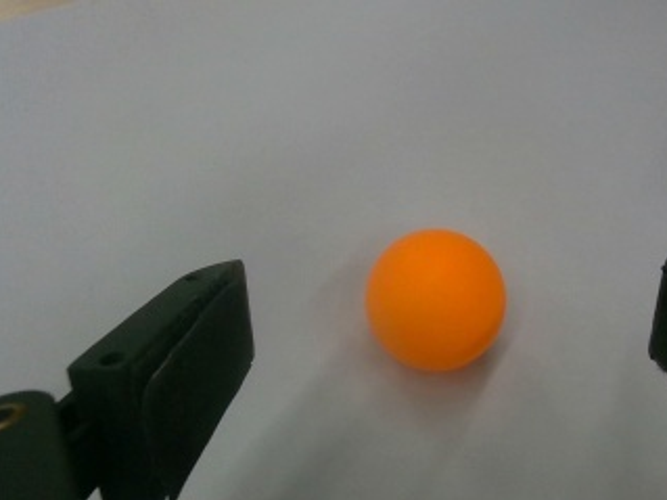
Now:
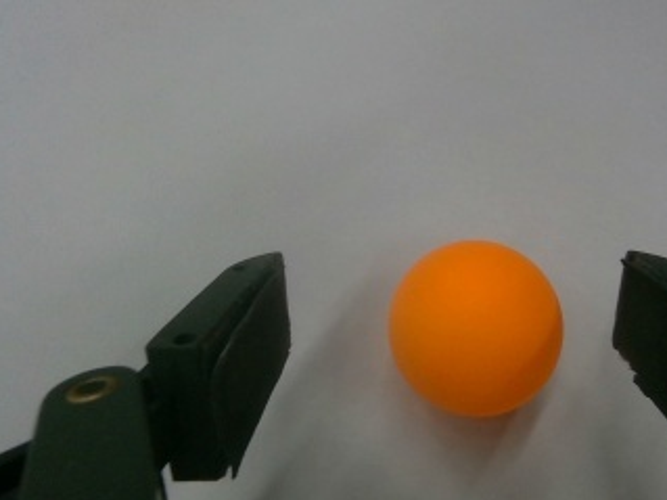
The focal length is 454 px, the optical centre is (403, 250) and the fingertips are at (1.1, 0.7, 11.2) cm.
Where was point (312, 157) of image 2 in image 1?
[301, 162]
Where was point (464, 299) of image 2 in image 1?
[425, 278]
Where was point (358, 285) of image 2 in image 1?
[339, 273]
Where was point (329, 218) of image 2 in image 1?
[314, 215]
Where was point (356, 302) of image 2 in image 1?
[337, 287]
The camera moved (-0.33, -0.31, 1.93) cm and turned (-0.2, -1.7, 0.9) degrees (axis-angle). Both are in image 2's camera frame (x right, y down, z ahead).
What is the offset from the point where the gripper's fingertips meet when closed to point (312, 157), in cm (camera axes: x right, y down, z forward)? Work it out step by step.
Same point in image 1: (301, 162)
Lens distortion: small
Corrected for the turn = (301, 162) rotated by (0.2, 1.7, -0.9) degrees = (314, 162)
Shift in y = 162 - 157 = 5 px, too small to triangulate
Estimated depth: about 16.1 cm
Right of the camera = (x - centre x) * depth / focal length = (312 - 403) * 16.1 / 454 = -3.2 cm
Down from the camera = (y - centre y) * depth / focal length = (157 - 250) * 16.1 / 454 = -3.3 cm
Offset = (right, down, depth) - fingertips = (-3.2, -3.3, 16.1) - (1.1, 0.7, 11.2) = (-4.3, -4.0, 4.9) cm
Would the fingertips close on that exact spot? no
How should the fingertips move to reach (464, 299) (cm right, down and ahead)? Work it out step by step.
Same point in image 1: (425, 278)
Lens distortion: small
Corrected for the turn = (425, 278) rotated by (0.2, 1.7, -0.9) degrees = (439, 276)
Shift in x = 439 - 464 = -25 px
Pixels from centre = 439 - 403 = 36 px
Depth = (focal length * move right - pixels from centre * move ahead) / shift = (454 * (-0.33) - 36 * 1.93) / (-25) = (-149.82 - 69.48) / (-25) = -219.3 / (-25) = 8.8 cm
Right of the camera = (x - centre x) * depth / focal length = (464 - 403) * 8.8 / 454 = 1.2 cm
Down from the camera = (y - centre y) * depth / focal length = (299 - 250) * 8.8 / 454 = 0.9 cm
Offset = (right, down, depth) - fingertips = (1.2, 0.9, 8.8) - (1.1, 0.7, 11.2) = (0.1, 0.2, -2.4) cm
Would the fingertips close on that exact spot? yes
